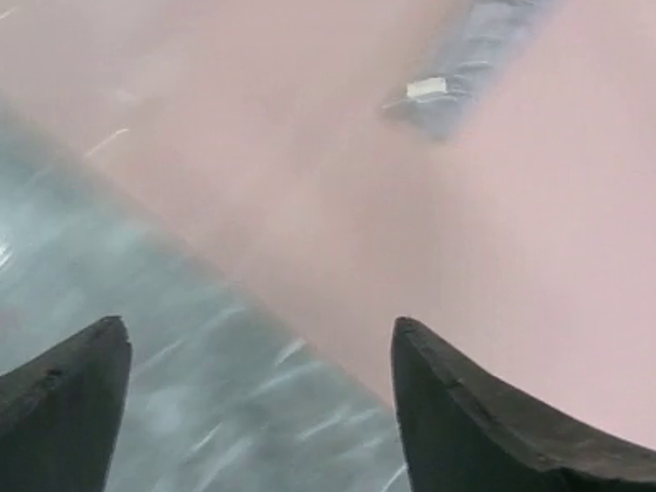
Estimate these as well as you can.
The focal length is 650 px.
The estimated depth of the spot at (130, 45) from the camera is 25.2 cm.
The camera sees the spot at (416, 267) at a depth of 29.6 cm.
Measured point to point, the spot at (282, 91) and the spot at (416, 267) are 9.7 cm apart.
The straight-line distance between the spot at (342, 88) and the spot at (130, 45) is 8.8 cm.
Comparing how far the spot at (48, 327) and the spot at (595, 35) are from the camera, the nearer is the spot at (48, 327).
